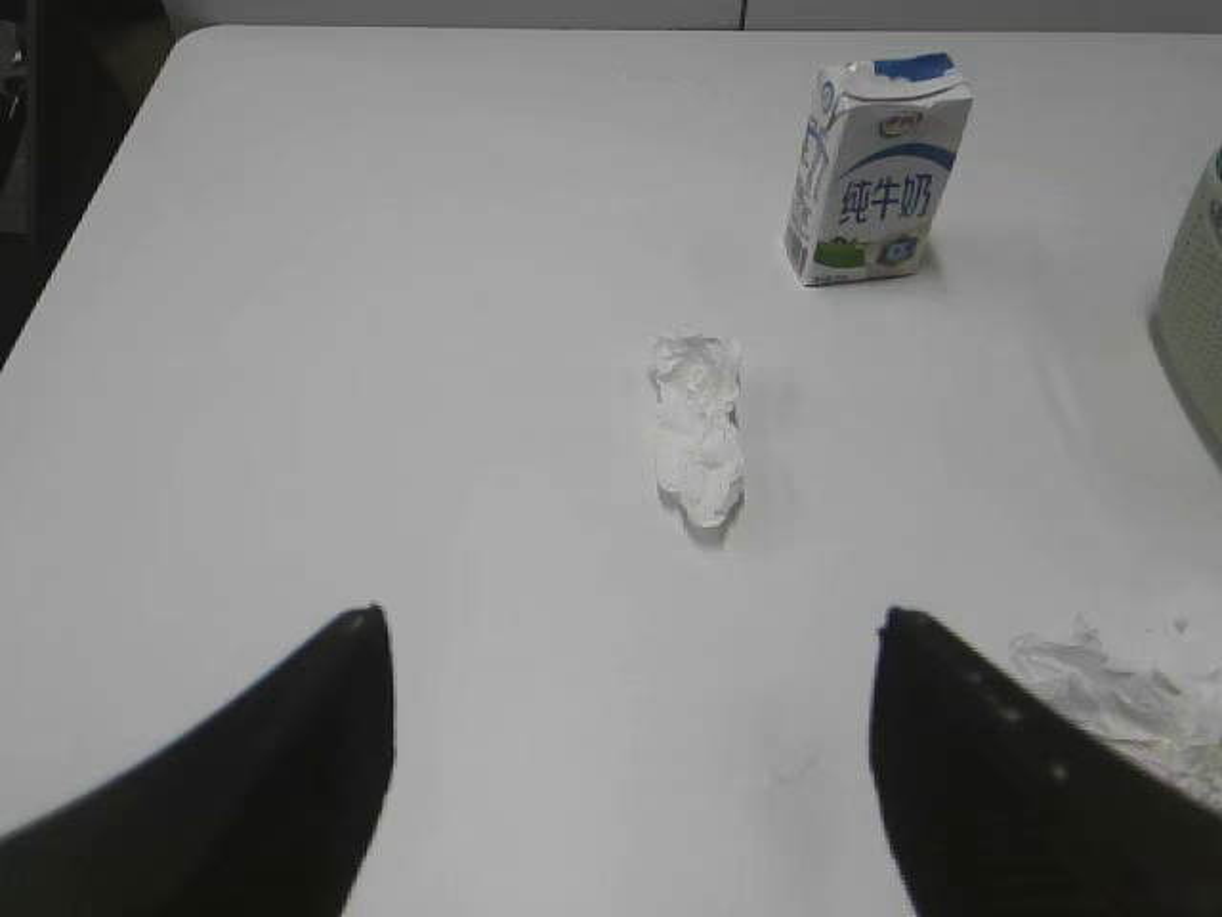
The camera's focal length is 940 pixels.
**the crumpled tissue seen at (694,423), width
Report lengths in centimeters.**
3.7cm

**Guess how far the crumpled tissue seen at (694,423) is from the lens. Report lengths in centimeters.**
41.1cm

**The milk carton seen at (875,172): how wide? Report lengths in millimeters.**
73mm

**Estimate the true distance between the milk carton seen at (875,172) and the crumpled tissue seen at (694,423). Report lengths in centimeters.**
15.2cm

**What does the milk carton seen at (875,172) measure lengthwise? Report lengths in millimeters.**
108mm

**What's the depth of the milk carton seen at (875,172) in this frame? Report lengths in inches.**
17.6in

